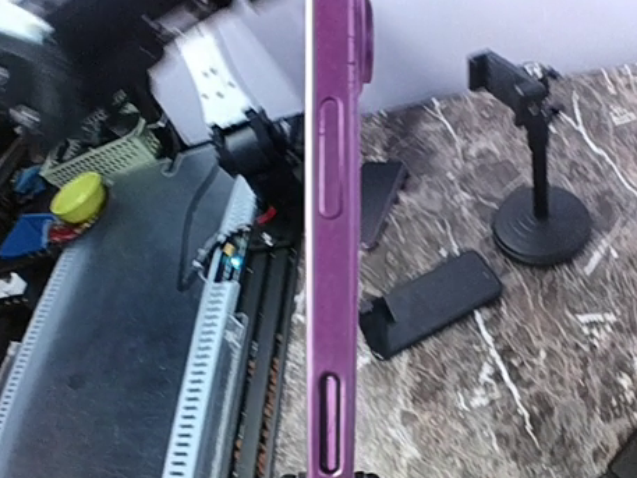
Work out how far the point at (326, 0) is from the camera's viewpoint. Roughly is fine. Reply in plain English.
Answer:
From the viewpoint of this photo, the point at (326, 0) is 7 cm away.
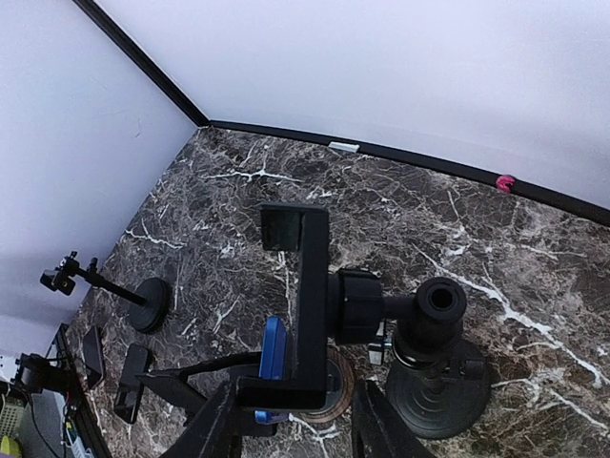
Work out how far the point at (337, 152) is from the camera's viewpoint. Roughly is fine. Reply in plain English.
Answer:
From the viewpoint of this photo, the point at (337, 152) is 53 cm away.
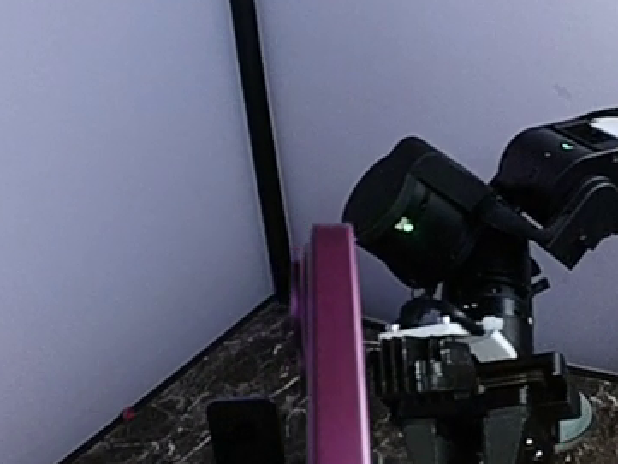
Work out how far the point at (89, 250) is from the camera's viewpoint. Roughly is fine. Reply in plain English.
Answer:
From the viewpoint of this photo, the point at (89, 250) is 77 cm away.
